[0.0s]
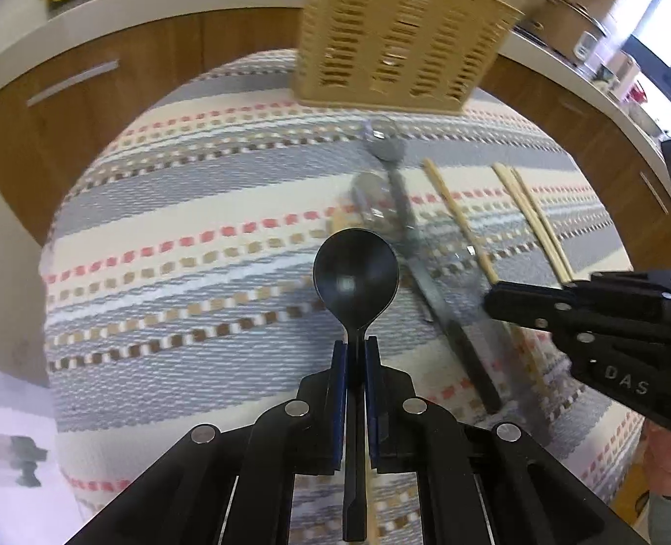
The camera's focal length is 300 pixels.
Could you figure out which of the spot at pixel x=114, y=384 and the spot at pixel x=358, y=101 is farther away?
The spot at pixel x=358, y=101
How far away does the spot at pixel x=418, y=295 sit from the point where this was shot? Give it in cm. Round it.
Approx. 17 centimetres
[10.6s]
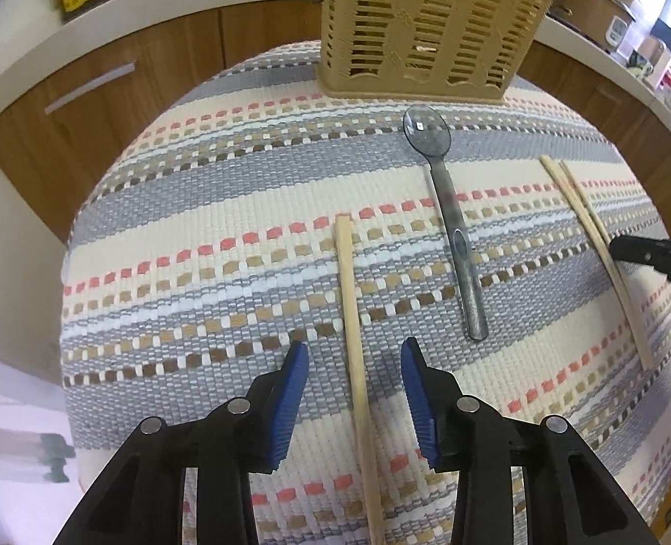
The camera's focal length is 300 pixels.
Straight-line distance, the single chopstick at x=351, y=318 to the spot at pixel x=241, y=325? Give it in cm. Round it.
Approx. 5 centimetres
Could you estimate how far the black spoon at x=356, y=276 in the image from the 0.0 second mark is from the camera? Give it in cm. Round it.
Approx. 13 centimetres
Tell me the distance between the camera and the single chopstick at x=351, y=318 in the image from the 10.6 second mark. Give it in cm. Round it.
Approx. 14 centimetres
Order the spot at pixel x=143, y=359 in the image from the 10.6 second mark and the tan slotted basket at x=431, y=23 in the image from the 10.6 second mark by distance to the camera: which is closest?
The spot at pixel x=143, y=359 in the image from the 10.6 second mark
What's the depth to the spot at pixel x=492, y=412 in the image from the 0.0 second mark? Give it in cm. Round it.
Approx. 15 centimetres
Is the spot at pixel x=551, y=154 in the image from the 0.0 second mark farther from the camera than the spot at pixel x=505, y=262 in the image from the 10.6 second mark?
Yep
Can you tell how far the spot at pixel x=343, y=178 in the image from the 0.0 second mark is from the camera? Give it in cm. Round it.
Approx. 20 centimetres
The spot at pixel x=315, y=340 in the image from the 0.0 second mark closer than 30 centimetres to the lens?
Yep
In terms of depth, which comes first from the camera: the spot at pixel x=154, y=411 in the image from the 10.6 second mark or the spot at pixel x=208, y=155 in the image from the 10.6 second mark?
The spot at pixel x=154, y=411 in the image from the 10.6 second mark
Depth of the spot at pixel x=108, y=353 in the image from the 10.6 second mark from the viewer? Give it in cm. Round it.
Approx. 12 centimetres
